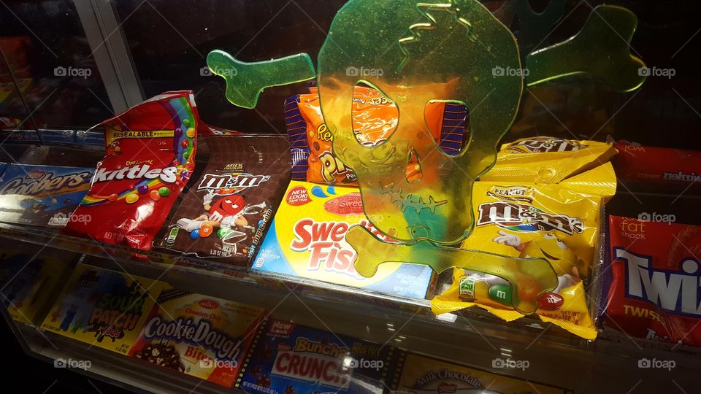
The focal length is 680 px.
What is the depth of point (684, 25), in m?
0.508
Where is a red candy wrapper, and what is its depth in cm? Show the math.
Location: (139, 171)
Edge pixels: (101, 241), (183, 91)
Size in the image = sqrt((183 - 101)^2 + (241 - 91)^2) = 171 px
Real size: about 17.7 cm
Depth = focal length * real size / size in the image = 680 * 17.7 / 171 = 70.4 cm
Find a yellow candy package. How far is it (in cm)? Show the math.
Location: (536, 237)
Edge pixels: (439, 313), (610, 164)
Size in the image = sqrt((610 - 439)^2 + (313 - 164)^2) = 227 px
Real size: about 18.7 cm
Depth = focal length * real size / size in the image = 680 * 18.7 / 227 = 56.0 cm
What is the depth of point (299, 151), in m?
0.676
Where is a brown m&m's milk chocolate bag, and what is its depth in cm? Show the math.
Location: (231, 198)
Edge pixels: (193, 255), (274, 135)
Size in the image = sqrt((274 - 193)^2 + (255 - 135)^2) = 145 px
Real size: about 14.2 cm
Depth = focal length * real size / size in the image = 680 * 14.2 / 145 = 66.6 cm
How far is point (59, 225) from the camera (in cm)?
68.5
